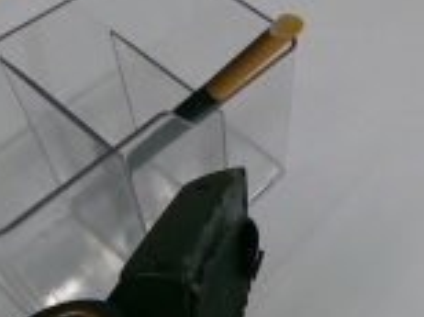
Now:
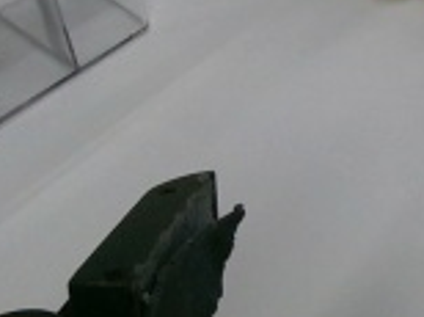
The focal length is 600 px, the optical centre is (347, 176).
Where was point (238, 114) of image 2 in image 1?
[375, 266]
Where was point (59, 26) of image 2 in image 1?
hidden
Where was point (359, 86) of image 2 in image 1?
out of view
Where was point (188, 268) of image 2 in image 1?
on the gripper
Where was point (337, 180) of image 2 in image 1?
out of view
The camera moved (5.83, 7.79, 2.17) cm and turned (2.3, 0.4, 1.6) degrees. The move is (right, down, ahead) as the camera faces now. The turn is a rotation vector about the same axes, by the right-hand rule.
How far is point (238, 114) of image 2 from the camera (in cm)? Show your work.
In image 1: (375, 266)
Lens distortion: small
Corrected for the turn = (375, 266) rotated by (-2.3, -0.4, -1.6) degrees = (374, 290)
Parallax in y = 290 - 114 = 176 px
Pixels from centre = 290 - 176 = 114 px
Depth = (focal length × move down - pixels from centre × move ahead) / parallax = (600 × 7.79 - 114 × 2.17) / 176 = (4674 - 247.38) / 176 = 4426.62 / 176 = 25.2 cm
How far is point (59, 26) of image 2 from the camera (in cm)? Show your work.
In image 1: hidden, so can't triangulate
Estimated depth ≈ 23.3 cm
